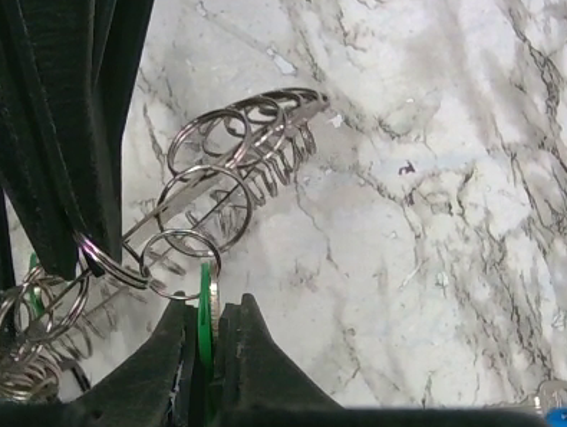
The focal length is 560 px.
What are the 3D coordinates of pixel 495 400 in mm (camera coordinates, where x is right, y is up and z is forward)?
(110, -97, 294)

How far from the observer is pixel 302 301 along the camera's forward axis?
0.287 m

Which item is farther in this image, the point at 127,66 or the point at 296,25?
the point at 296,25

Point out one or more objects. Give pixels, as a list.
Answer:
- keyring (216, 191)

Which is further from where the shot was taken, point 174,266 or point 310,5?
point 310,5

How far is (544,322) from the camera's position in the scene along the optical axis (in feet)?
1.007

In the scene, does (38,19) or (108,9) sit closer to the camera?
(38,19)

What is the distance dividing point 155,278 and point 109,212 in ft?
0.561

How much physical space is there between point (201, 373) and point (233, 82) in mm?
217

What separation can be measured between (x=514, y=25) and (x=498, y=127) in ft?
0.210

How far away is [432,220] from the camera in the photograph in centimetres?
30.7

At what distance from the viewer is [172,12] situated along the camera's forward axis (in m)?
0.304

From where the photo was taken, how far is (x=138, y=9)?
0.126 m

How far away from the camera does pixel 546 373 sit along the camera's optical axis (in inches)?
11.88

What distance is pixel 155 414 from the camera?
7.1 centimetres

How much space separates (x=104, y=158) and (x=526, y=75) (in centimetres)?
29.2

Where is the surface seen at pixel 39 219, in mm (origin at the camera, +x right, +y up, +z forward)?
(-46, -1, 103)

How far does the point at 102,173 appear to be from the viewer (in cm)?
10.5
